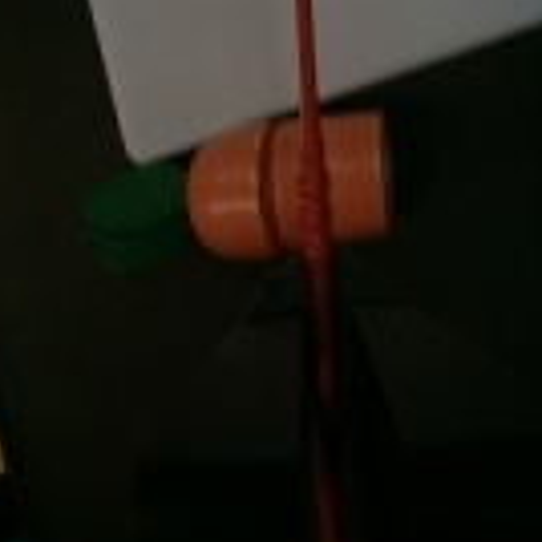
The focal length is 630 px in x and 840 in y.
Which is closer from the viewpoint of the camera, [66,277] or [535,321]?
[535,321]

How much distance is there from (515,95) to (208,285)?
13.5 centimetres

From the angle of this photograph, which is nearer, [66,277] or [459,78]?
[459,78]

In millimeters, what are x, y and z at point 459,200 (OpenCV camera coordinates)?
(70, -20, 233)

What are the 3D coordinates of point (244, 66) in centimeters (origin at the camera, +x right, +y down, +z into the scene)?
(-1.0, -5.6, 22.9)

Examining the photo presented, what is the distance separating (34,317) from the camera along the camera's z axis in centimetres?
31.0

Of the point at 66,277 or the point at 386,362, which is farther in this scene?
the point at 66,277

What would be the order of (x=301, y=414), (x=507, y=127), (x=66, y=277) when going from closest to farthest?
(x=301, y=414)
(x=507, y=127)
(x=66, y=277)

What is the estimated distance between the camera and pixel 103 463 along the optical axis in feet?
1.052

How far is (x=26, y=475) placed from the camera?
1.107 feet

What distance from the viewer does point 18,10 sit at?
10.58 inches

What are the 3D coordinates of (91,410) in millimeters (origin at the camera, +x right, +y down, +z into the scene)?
(-87, 50, 314)

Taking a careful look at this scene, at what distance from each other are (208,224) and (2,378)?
15.0cm

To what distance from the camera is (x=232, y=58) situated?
0.755ft

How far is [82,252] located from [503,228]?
18.2 centimetres

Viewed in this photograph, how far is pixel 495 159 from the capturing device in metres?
0.225

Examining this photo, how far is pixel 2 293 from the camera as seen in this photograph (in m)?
0.313

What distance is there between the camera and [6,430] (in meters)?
0.333

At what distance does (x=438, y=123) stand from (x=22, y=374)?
0.731 feet

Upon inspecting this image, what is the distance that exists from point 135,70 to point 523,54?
14.2 centimetres

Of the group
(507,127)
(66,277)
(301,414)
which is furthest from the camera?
(66,277)

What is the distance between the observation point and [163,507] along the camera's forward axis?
0.073m

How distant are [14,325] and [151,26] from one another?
0.147 m
